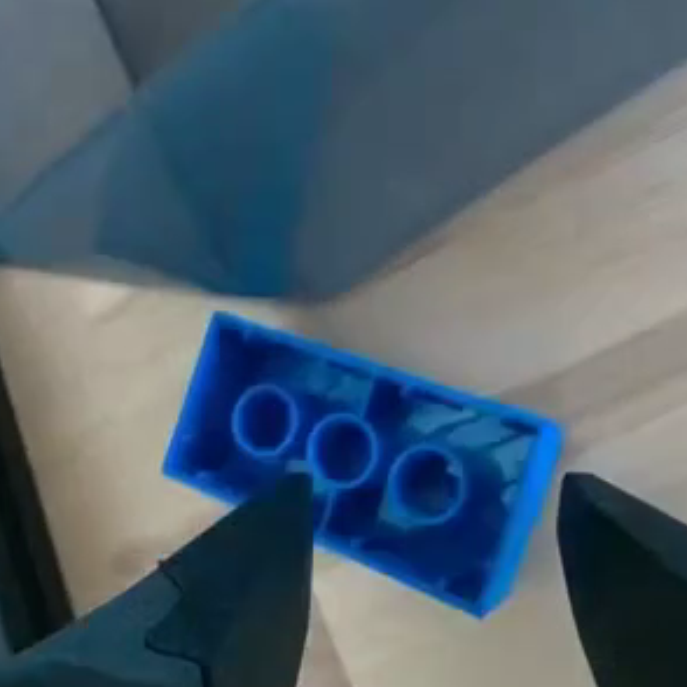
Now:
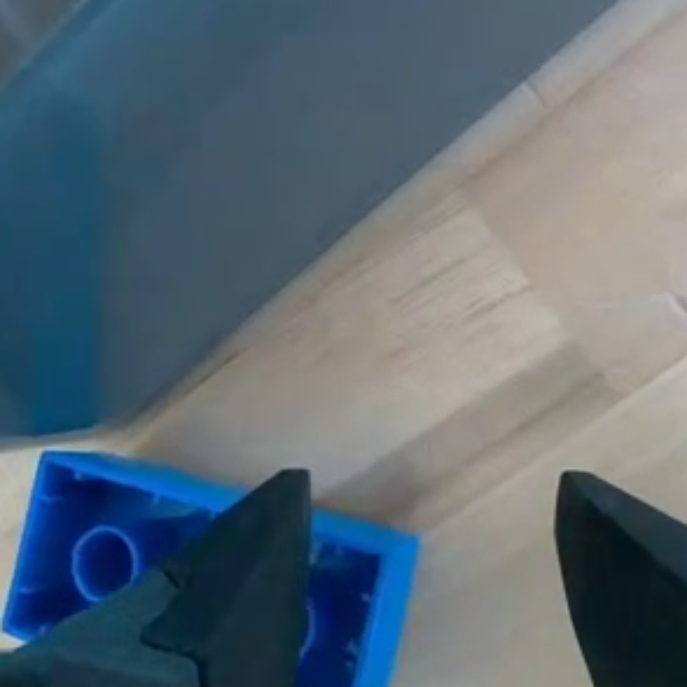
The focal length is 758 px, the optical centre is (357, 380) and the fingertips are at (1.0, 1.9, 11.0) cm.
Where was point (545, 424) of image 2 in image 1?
out of view
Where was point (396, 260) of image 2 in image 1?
[625, 165]
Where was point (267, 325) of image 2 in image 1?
[482, 217]
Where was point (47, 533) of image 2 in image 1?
[211, 387]
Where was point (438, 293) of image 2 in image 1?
[665, 201]
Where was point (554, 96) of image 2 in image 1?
out of view
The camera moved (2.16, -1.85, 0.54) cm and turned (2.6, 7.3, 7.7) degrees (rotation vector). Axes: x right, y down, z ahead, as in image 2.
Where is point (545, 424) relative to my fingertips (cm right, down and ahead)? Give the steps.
In image 1: out of view, so can't triangulate
Estimated depth ≈ 15.2 cm
Right of the camera = (x - centre x) × depth / focal length = (545 - 357) × 15.2 / 758 = 3.8 cm
Down from the camera = (y - centre y) × depth / focal length = (424 - 380) × 15.2 / 758 = 0.9 cm
Offset = (right, down, depth) - fingertips = (3.8, 0.9, 15.2) - (1.0, 1.9, 11.0) = (2.8, -1.0, 4.2) cm
Between the fingers? no
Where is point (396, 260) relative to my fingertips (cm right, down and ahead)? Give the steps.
In image 1: (625, 165)
Lens distortion: small
Corrected for the turn = (625, 165) rotated by (-2.6, -7.3, -7.7) degrees = (491, 182)
Shift in x = 491 - 396 = 95 px
Pixels from centre = 491 - 357 = 134 px
Depth = (focal length × move right - pixels from centre × move ahead) / shift = (758 × 2.16 - 134 × 0.54) / 95 = (1637.28 - 72.36) / 95 = 1564.92 / 95 = 16.5 cm
Right of the camera = (x - centre x) × depth / focal length = (396 - 357) × 16.5 / 758 = 0.8 cm
Down from the camera = (y - centre y) × depth / focal length = (260 - 380) × 16.5 / 758 = -2.6 cm
Offset = (right, down, depth) - fingertips = (0.8, -2.6, 16.5) - (1.0, 1.9, 11.0) = (-0.2, -4.5, 5.5) cm
Between the fingers? no
